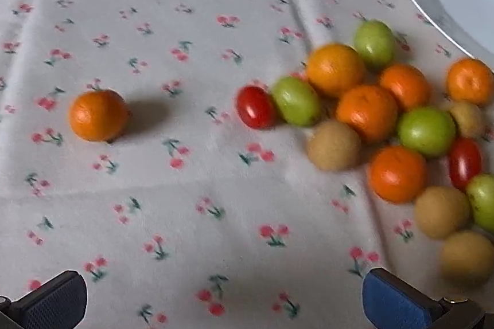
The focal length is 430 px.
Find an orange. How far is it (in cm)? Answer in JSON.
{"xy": [366, 107], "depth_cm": 21.4}
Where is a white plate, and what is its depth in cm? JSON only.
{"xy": [487, 6], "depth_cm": 29.8}
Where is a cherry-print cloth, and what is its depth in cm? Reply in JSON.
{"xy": [223, 259], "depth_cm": 19.7}
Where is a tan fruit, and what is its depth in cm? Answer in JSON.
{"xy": [440, 210], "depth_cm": 18.7}
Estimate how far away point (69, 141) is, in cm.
23.0
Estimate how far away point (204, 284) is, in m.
0.191
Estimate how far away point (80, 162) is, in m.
0.223
